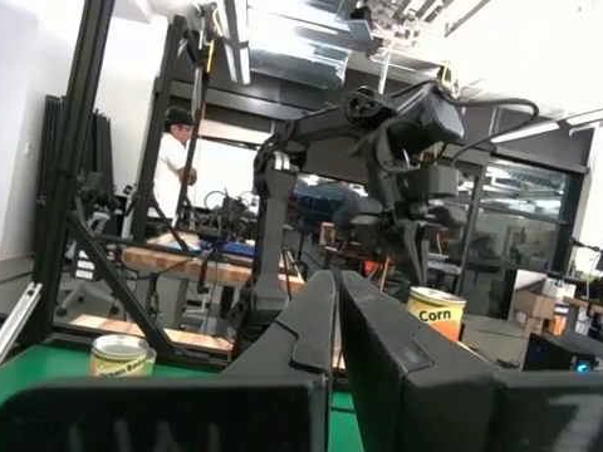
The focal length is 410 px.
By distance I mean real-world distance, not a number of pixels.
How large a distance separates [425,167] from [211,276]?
0.787 metres

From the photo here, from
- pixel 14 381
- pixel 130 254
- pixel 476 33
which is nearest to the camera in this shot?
pixel 14 381

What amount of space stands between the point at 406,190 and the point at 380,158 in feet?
0.166

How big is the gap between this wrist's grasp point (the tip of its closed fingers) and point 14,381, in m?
0.645

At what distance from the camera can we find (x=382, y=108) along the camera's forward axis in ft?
1.685

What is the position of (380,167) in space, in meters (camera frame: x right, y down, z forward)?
(0.093, -0.069, 0.490)

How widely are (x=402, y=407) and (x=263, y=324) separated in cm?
69.5

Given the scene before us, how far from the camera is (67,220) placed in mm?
641

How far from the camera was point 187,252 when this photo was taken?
3.768 ft

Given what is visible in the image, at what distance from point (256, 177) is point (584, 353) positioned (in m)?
1.122

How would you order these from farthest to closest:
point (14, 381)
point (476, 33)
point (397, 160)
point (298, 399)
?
point (476, 33), point (14, 381), point (397, 160), point (298, 399)

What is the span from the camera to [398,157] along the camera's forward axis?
50.3 cm

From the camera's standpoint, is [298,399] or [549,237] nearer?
[298,399]

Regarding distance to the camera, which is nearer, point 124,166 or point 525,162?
point 525,162

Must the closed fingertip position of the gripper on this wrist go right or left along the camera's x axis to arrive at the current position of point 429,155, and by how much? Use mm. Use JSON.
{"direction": "right", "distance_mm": 138}

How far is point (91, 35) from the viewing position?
2.060ft

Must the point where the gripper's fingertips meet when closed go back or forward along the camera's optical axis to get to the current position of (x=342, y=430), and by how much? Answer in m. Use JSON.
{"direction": "forward", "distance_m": 0.477}

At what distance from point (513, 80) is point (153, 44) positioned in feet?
4.676

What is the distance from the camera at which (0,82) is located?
2309 mm

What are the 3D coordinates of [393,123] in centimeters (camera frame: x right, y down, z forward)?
(11.0, -12.1, 49.2)

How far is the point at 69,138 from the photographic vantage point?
63.0 cm

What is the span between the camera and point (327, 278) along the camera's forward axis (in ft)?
0.332

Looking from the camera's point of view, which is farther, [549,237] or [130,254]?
[549,237]

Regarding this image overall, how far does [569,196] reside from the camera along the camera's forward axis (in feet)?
5.186

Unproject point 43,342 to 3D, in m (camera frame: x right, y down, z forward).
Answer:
(-0.426, 0.192, 0.690)

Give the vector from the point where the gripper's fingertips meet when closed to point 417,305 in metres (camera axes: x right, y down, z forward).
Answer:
(0.115, 0.069, 0.345)

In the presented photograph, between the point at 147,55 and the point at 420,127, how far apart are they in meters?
1.633
